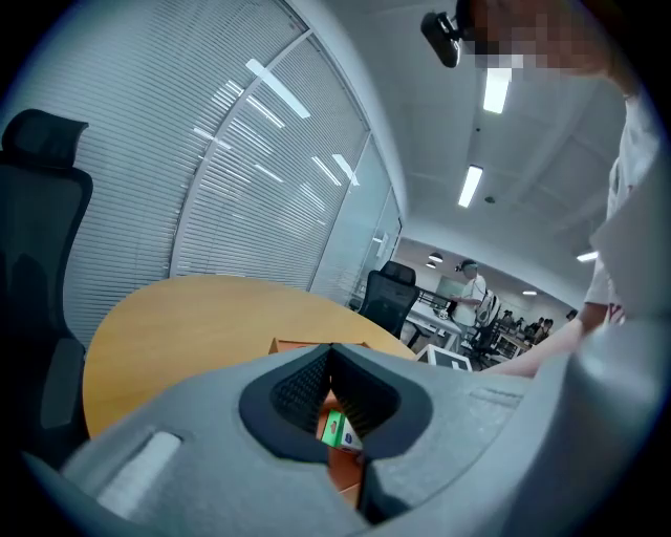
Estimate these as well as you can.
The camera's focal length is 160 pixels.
Estimate how far the spot at pixel (299,207) lies from the spot at pixel (272,127) in the physical scene.
Options: 186.9 cm | 28.8 cm | 53.7 cm | 100.2 cm
53.7 cm
Which of the spot at pixel (272,127) and the spot at pixel (469,316) is the camera farther from?
Options: the spot at pixel (272,127) | the spot at pixel (469,316)
the spot at pixel (469,316)
what depth is the spot at pixel (268,168) at
Options: 166.3 cm | 77.8 cm
77.8 cm
